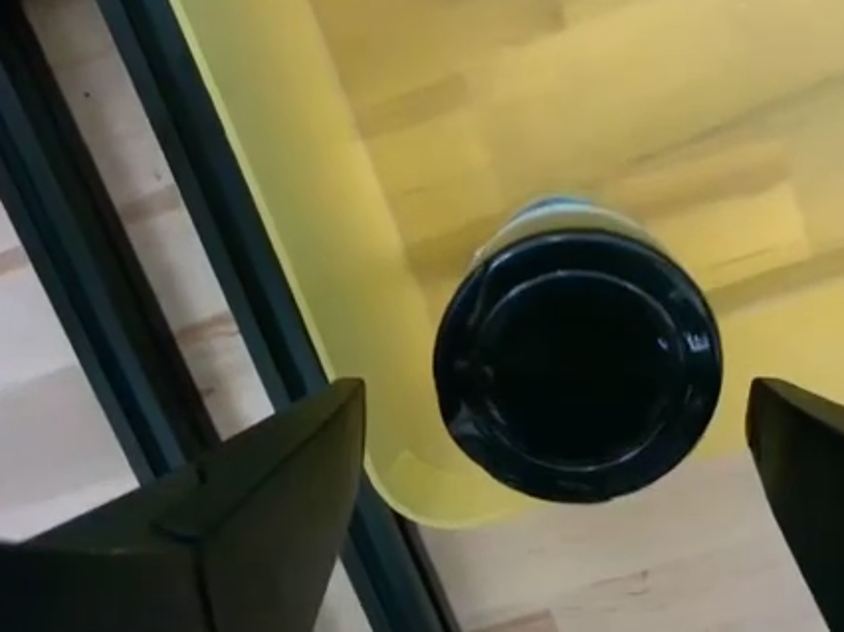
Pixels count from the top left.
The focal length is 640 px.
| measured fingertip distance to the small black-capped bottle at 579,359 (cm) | 2 |
